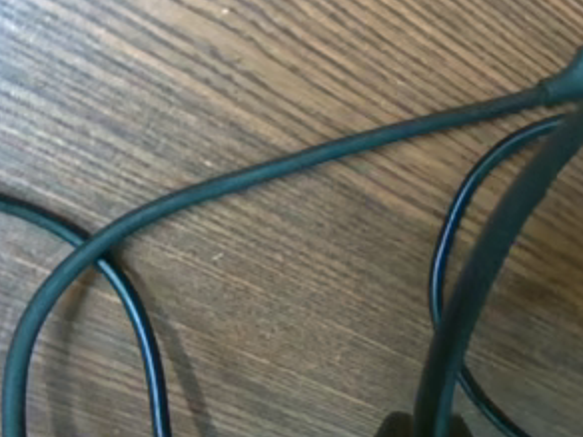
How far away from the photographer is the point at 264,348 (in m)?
0.155

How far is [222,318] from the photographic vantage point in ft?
0.500

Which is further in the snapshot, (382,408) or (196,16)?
(382,408)

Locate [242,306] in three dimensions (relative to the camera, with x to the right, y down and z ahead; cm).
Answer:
(-1.0, 2.0, 15.2)

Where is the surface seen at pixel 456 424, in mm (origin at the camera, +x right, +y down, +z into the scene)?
(23, 28, 86)

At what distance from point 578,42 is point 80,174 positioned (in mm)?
117

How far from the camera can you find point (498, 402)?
0.165m

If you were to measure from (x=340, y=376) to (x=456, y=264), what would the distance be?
0.039 metres

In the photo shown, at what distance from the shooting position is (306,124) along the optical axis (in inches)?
5.76

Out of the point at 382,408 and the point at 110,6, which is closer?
the point at 110,6

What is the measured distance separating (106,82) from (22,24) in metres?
0.018

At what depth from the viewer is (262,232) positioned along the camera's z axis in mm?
150

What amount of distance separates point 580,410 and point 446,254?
6.3cm

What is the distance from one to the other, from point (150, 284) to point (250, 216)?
0.084 ft

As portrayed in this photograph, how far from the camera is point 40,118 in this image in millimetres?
141

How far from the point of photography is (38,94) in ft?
0.459

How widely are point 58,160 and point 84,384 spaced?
0.048 m

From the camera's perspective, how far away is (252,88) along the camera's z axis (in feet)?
0.471

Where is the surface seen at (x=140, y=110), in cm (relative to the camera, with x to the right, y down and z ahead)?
(-3.0, -2.2, 14.2)

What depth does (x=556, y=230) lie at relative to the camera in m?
0.157
